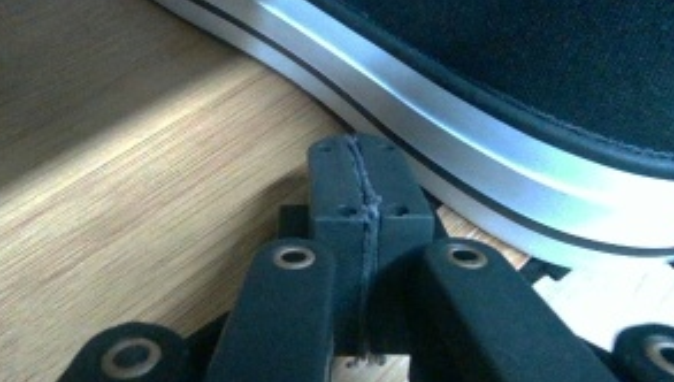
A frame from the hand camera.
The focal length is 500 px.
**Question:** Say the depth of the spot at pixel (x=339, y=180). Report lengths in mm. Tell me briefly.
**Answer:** The depth of the spot at pixel (x=339, y=180) is 86 mm.

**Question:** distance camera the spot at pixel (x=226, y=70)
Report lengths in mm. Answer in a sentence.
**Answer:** The z-distance from the camera to the spot at pixel (x=226, y=70) is 135 mm.

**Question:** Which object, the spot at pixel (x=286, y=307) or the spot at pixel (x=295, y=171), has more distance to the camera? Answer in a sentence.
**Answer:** Comparing how far the spot at pixel (x=286, y=307) and the spot at pixel (x=295, y=171) are from the camera, the farther is the spot at pixel (x=295, y=171).

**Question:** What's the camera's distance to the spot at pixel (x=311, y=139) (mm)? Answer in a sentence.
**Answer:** From where the picture was taken, the spot at pixel (x=311, y=139) is about 125 mm away.

